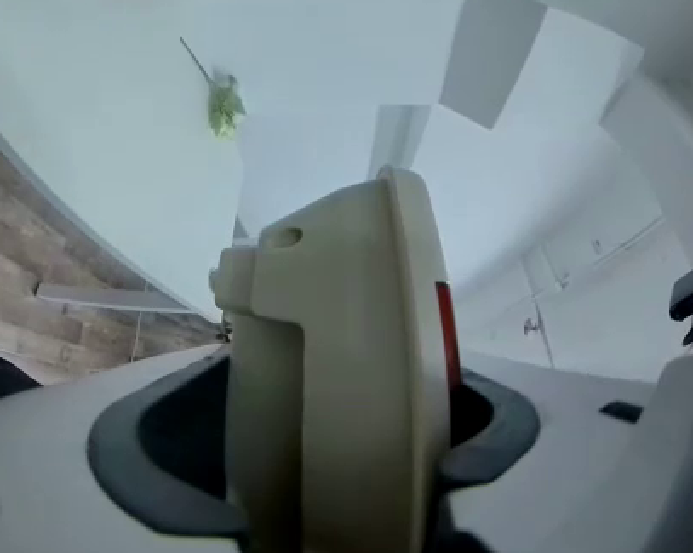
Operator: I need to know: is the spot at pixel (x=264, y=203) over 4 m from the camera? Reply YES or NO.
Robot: NO.
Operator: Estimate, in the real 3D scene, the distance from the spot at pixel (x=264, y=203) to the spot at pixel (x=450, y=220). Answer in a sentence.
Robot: A string stretched from the spot at pixel (x=264, y=203) to the spot at pixel (x=450, y=220) would measure 1.20 m.
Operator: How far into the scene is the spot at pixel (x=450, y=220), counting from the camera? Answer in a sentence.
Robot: In this image, the depth of the spot at pixel (x=450, y=220) is roughly 1.63 m.
